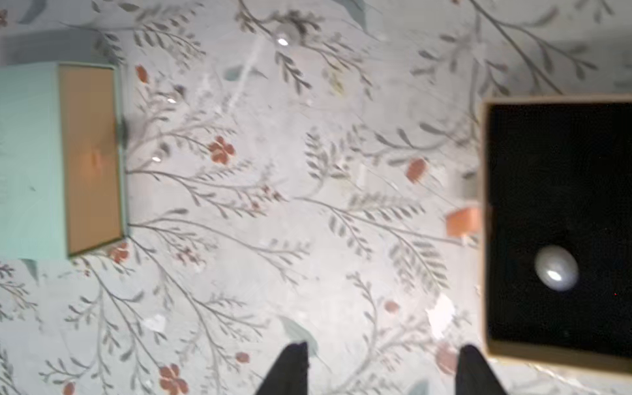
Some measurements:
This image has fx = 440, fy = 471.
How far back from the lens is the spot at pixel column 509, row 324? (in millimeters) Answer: 167
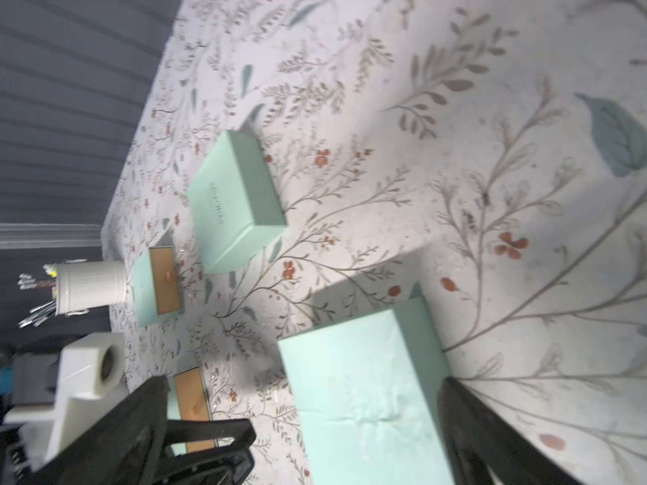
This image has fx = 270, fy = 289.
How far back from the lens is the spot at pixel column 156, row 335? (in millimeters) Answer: 449
